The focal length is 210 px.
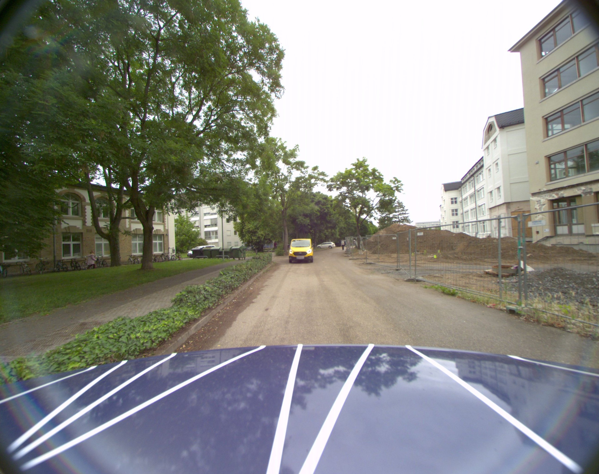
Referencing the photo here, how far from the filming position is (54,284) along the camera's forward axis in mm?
9569

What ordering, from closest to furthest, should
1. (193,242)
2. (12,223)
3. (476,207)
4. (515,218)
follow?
1. (12,223)
2. (515,218)
3. (193,242)
4. (476,207)

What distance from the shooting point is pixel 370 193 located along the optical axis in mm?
26239

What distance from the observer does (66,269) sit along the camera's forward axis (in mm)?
16538

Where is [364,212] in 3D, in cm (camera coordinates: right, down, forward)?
(834, -347, 2768)

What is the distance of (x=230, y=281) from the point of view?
6.88 meters

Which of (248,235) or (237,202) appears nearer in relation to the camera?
(237,202)

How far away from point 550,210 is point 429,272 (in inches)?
764

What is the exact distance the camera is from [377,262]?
15233mm

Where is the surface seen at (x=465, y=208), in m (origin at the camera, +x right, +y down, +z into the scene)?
(50.70, -9.38, 64.67)

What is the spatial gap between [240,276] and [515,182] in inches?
1627

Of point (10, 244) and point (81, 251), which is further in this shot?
point (81, 251)

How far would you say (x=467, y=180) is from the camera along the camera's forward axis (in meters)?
63.3

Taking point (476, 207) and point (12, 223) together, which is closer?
point (12, 223)

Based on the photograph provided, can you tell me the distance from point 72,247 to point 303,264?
66.2 feet

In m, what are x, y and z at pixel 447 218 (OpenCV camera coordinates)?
(50.66, -7.07, 72.69)

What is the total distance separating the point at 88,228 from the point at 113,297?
1815 centimetres

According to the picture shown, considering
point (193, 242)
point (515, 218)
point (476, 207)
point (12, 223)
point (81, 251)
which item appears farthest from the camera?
point (476, 207)

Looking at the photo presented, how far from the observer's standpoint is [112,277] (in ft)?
34.6

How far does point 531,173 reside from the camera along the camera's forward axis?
21282 mm

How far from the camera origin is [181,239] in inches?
1564

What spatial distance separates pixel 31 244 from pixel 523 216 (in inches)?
1886

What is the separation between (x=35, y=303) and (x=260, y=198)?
8344 millimetres
